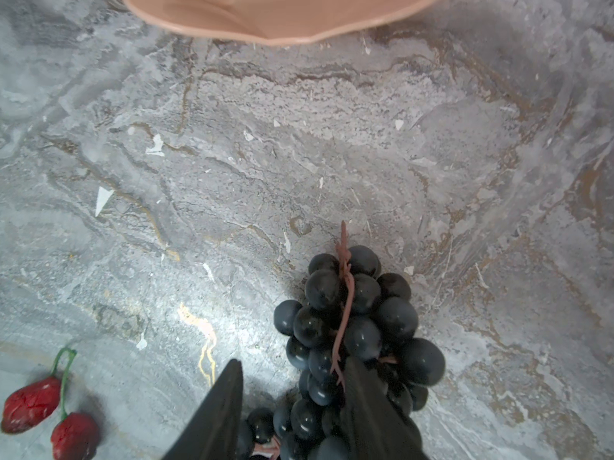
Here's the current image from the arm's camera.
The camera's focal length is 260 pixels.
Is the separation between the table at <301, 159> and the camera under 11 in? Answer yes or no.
yes
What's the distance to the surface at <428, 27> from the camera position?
approx. 16.0 cm
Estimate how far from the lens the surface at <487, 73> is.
approx. 16.2 cm
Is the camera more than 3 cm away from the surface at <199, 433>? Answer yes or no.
yes
